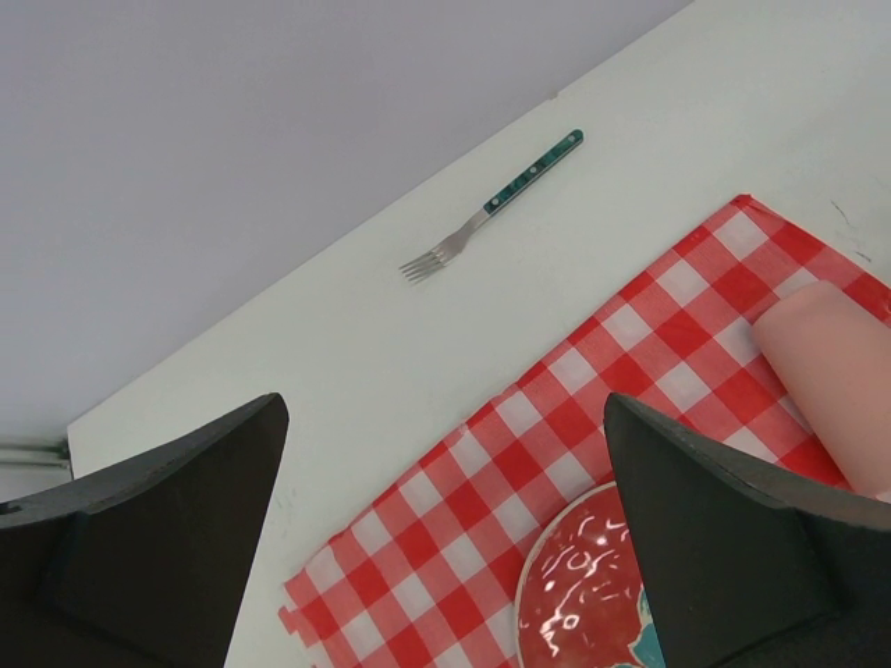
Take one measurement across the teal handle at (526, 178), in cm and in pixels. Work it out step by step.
Real size ≈ 11.8 cm
Edge pixels: (486, 212), (582, 132)
Size in pixels = √((582 - 486)² + (212 - 132)²) = 125 px
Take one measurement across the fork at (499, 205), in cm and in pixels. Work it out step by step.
Real size ≈ 21.4 cm
Edge pixels: (408, 278), (583, 139)
Size in pixels = √((583 - 408)² + (278 - 139)²) = 223 px
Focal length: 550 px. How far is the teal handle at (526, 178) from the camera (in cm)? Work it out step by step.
Depth = focal length × real size / size in pixels = 550 × 11.8 / 125 = 51.9 cm
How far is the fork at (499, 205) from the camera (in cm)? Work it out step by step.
Depth = focal length × real size / size in pixels = 550 × 21.4 / 223 = 52.8 cm
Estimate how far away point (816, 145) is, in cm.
44.2
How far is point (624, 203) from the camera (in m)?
0.491
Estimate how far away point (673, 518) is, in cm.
10.4
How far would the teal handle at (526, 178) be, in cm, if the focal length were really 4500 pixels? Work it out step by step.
Depth = focal length × real size / size in pixels = 4500 × 11.8 / 125 = 424.8 cm
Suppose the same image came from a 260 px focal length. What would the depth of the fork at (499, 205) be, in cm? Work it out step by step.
Depth = focal length × real size / size in pixels = 260 × 21.4 / 223 = 25.0 cm
